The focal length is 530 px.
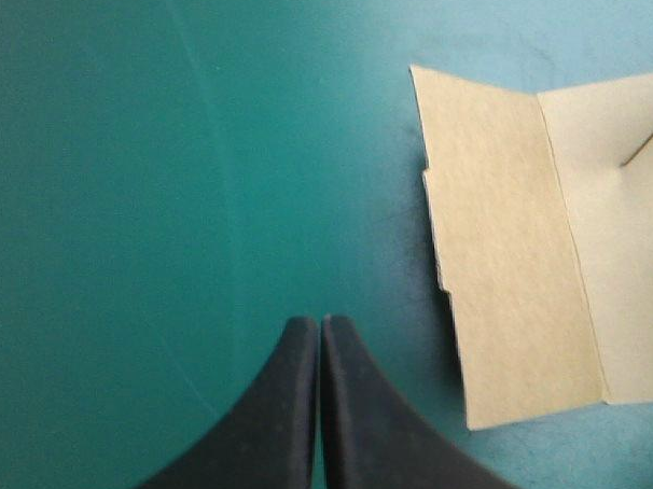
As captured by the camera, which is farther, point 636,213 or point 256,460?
point 636,213

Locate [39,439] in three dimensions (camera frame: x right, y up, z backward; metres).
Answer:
(-0.175, -0.119, -0.331)

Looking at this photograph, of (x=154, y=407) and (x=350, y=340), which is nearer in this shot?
(x=350, y=340)

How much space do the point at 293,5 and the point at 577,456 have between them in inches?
12.21

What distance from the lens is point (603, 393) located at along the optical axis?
273mm

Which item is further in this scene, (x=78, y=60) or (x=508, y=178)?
(x=78, y=60)

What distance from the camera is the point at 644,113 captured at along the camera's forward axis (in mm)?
292

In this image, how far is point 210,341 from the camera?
0.323 metres

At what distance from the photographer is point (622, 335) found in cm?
27.9

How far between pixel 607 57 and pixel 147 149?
0.285 meters

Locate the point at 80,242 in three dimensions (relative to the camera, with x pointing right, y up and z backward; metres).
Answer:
(-0.160, 0.001, -0.347)

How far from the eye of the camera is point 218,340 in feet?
1.056

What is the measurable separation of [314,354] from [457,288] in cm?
14.9

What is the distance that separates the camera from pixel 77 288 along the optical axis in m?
0.342

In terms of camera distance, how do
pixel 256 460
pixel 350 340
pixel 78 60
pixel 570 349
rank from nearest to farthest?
pixel 256 460 → pixel 350 340 → pixel 570 349 → pixel 78 60

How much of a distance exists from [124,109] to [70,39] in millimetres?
72

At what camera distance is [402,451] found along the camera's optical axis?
0.231 feet

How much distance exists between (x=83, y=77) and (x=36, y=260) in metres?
0.130

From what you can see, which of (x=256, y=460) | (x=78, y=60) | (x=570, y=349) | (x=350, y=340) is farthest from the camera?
(x=78, y=60)

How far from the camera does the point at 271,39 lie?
34.7 cm

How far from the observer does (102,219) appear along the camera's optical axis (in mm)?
347

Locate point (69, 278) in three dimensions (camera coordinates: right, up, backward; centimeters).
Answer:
(-16.5, -2.2, -34.4)

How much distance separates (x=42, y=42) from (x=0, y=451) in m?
0.276
